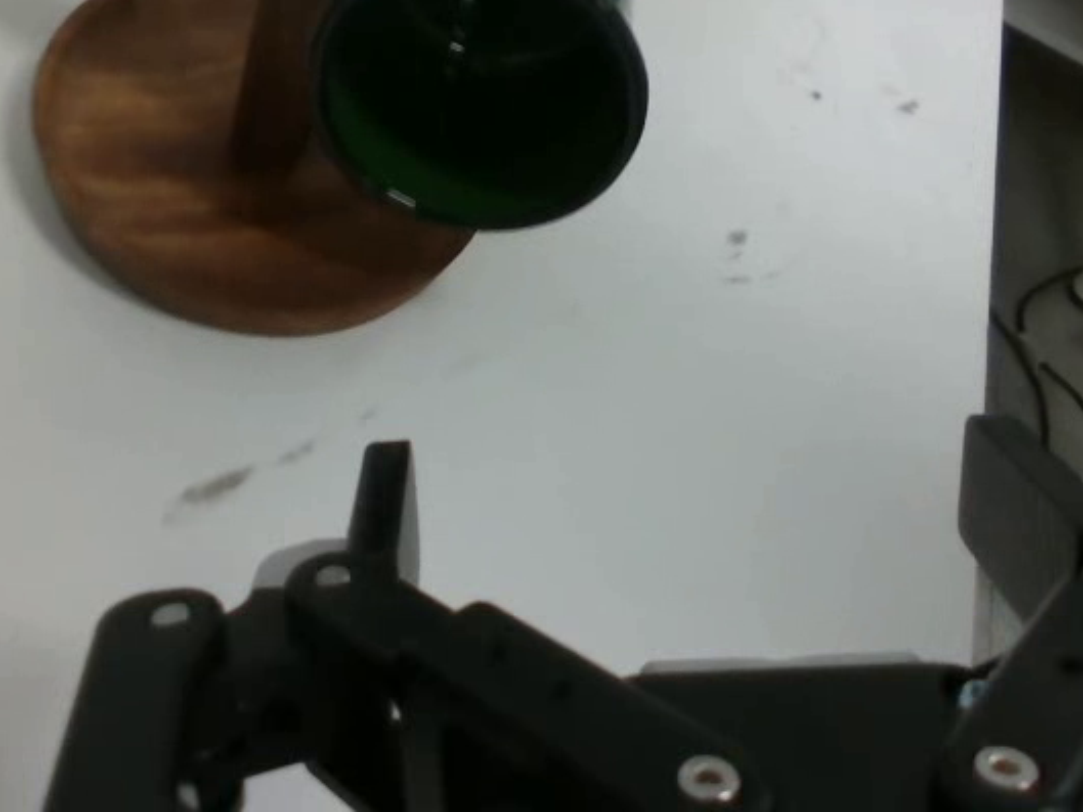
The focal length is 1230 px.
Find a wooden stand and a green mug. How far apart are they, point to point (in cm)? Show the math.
Wooden stand: pixel (191, 183), depth: about 38.2 cm
Green mug: pixel (484, 84), depth: about 39.4 cm
Offset in the image plane: about 9.6 cm
Depth offset = 39.4 - 38.2 = 1.2 cm
Straight-line distance = sqrt(offset in the image plane^2 + depth offset^2) = sqrt(9.6^2 + 1.2^2) = 9.7 cm
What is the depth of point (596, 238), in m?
0.443
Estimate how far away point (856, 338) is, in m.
0.459
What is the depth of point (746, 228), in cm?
47.0
